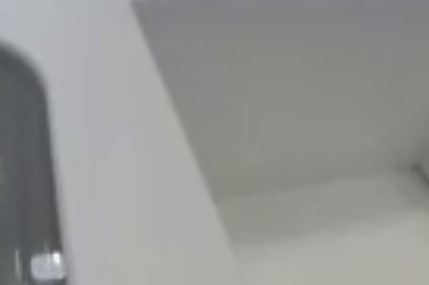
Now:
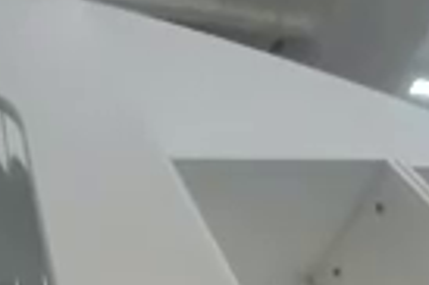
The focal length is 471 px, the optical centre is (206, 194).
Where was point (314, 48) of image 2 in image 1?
out of view
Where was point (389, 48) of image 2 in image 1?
out of view
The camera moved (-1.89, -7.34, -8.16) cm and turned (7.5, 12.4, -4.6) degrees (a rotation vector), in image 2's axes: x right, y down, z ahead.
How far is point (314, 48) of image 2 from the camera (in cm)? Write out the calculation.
Match in image 1: out of view, so can't triangulate
Estimated depth ≈ 549.1 cm
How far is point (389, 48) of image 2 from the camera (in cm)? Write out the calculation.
Match in image 1: out of view, so can't triangulate
Estimated depth ≈ 509.0 cm
